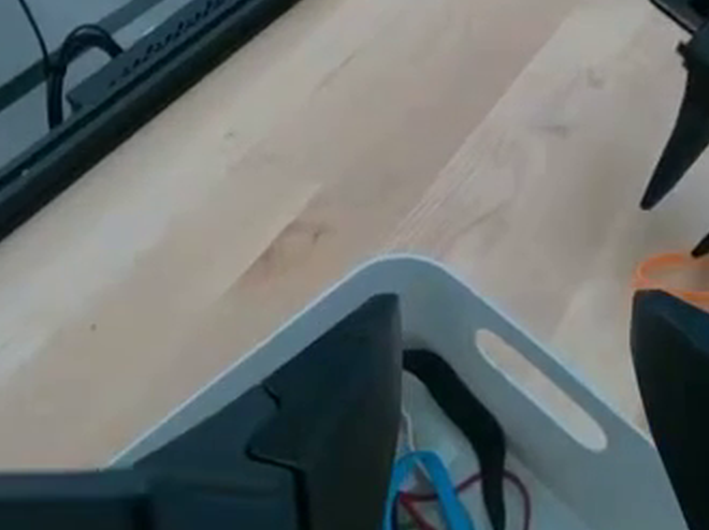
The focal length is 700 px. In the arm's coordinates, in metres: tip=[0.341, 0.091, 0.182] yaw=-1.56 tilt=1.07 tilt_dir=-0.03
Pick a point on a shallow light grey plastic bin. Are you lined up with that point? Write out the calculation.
Shallow light grey plastic bin: pixel (606, 516)
Going straight down, the gripper lands: below the image
Gap right in the image ≈ 0.056 m
Gap up in the image ≈ 0.016 m
Image right, in the arm's axes = (cos(yaw), sin(yaw)) = (cos(-1.56), sin(-1.56)) = (0.011, -1.000)
Image up, in the arm's axes = (-sin(yaw), cos(yaw)) = (1.000, 0.011)
Move = gap right · image right + gap up · image up = 0.056 · (0.011, -1.000) + 0.016 · (1.000, 0.011) = (0.017, -0.056) m
New position = tip + move = (0.341, 0.091) + (0.017, -0.056) = (0.358, 0.035) m
Distance to move = √(0.017² + (-0.056)²) = 0.059 m
Lined up (within 0.02 m)? 0.059 ≥ 0.02, so no
